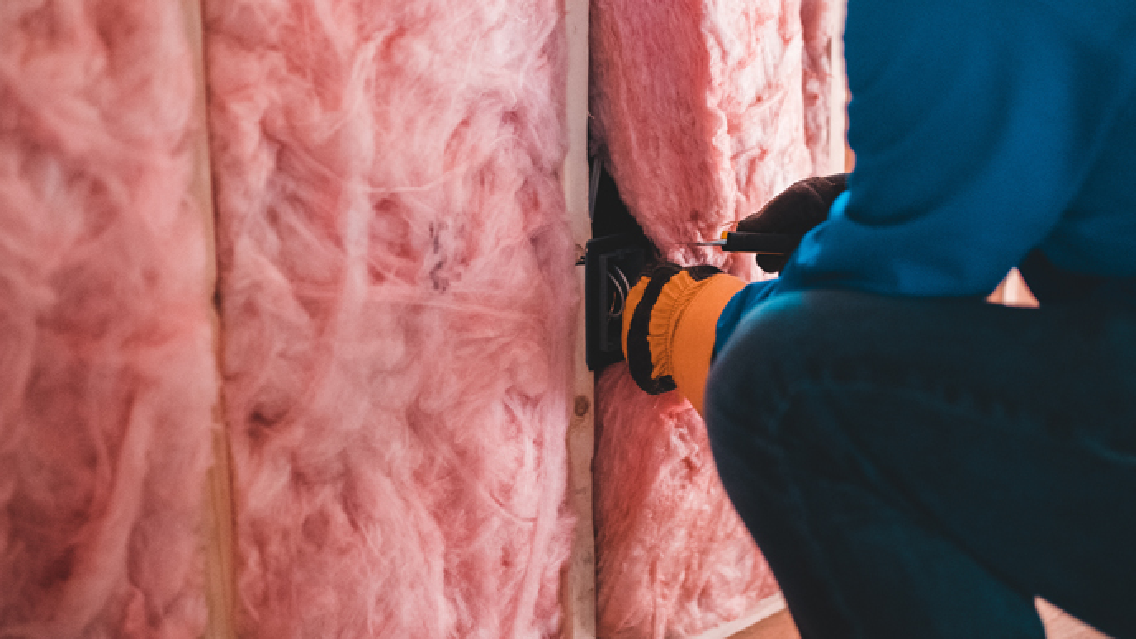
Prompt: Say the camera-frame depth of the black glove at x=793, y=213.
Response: Around 0.965 m

